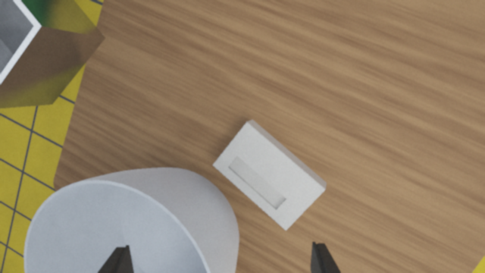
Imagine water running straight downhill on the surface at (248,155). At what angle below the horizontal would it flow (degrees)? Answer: 0
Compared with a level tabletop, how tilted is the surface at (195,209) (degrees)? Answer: 84
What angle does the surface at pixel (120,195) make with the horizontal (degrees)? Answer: 76
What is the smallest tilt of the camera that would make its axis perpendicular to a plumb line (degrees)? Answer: 71
